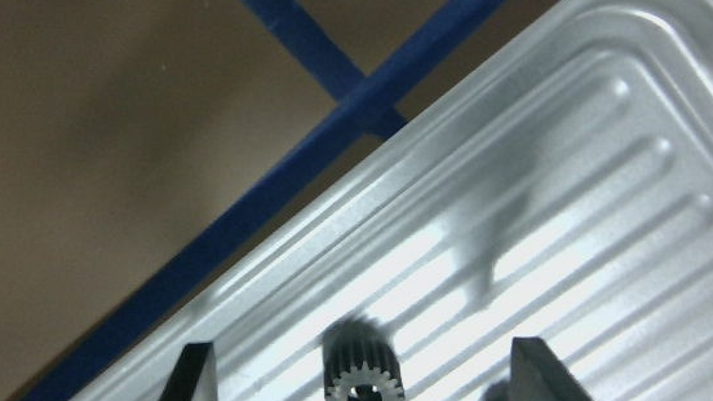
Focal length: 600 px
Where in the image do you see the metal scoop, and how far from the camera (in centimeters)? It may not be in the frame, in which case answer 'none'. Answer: none
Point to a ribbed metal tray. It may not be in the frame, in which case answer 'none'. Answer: column 572, row 162
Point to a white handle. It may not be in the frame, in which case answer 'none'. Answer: none
